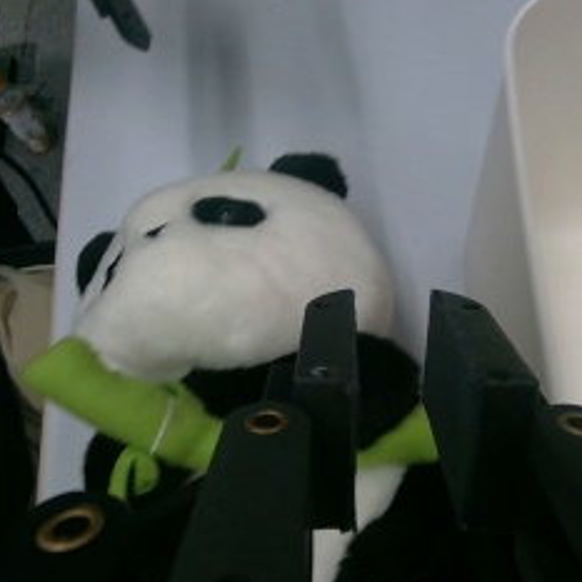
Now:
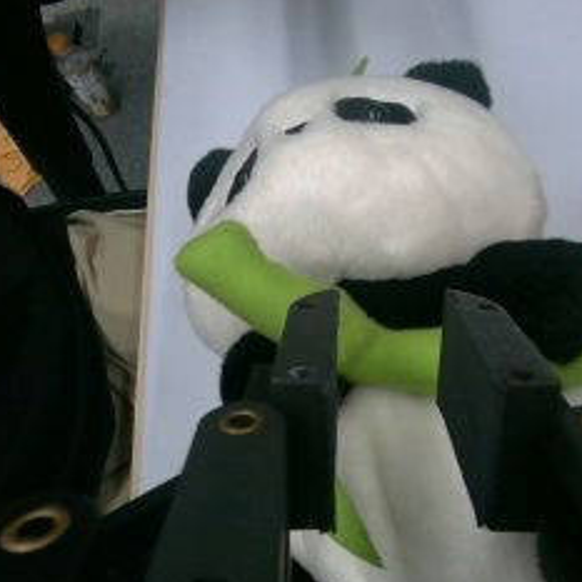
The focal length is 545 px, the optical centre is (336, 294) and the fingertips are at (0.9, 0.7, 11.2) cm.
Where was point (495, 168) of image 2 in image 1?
[332, 263]
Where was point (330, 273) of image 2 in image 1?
[181, 364]
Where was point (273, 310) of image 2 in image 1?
[110, 416]
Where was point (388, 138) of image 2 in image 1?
[232, 243]
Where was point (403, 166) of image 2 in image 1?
[242, 269]
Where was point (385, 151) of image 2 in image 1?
[227, 256]
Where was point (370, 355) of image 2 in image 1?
[199, 449]
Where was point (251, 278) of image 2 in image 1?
[87, 389]
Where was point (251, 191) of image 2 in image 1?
[113, 290]
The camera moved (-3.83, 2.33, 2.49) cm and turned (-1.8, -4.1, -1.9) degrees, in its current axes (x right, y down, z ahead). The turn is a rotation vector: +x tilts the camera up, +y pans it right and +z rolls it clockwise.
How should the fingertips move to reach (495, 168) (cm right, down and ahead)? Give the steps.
Match in image 1: (332, 263)
Lens distortion: small
With the camera's turn undone = (332, 263) rotated by (1.8, 4.1, 1.9) degrees = (372, 246)
Parallax in x = 372 − 495 = -123 px
Pixels from centre = 372 − 336 = 36 px
Depth = (focal length × move right − pixels from centre × move ahead) ÷ parallax = (545 × (-3.83) − 36 × 2.49) ÷ (-123) = (-2087.35 − 89.64) ÷ (-123) = -2176.99 ÷ (-123) = 17.7 cm
Right of the camera = (x − centre x) × depth ÷ focal length = (495 − 336) × 17.7 ÷ 545 = 5.2 cm
Down from the camera = (y − centre y) × depth ÷ focal length = (168 − 294) × 17.7 ÷ 545 = -4.1 cm
Offset = (right, down, depth) − fingertips = (5.2, -4.1, 17.7) − (0.9, 0.7, 11.2) = (4.3, -4.8, 6.5) cm
Between the fingers? no
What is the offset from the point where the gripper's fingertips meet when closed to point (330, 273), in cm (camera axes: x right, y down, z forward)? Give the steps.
Match in image 1: (181, 364)
Lens distortion: small
With the camera's turn undone = (181, 364) rotated by (1.8, 4.1, 1.9) degrees = (221, 341)
Parallax in x = 221 − 330 = -109 px
Pixels from centre = 221 − 336 = -115 px
Depth = (focal length × move right − pixels from centre × move ahead) ÷ parallax = (545 × (-3.83) − (-115) × 2.49) ÷ (-109) = (-2087.35 − (-286.35)) ÷ (-109) = -1801 ÷ (-109) = 16.5 cm
Right of the camera = (x − centre x) × depth ÷ focal length = (330 − 336) × 16.5 ÷ 545 = -0.2 cm
Down from the camera = (y − centre y) × depth ÷ focal length = (273 − 294) × 16.5 ÷ 545 = -0.6 cm
Offset = (right, down, depth) − fingertips = (-0.2, -0.6, 16.5) − (0.9, 0.7, 11.2) = (-1.1, -1.3, 5.3) cm
Between the fingers? no
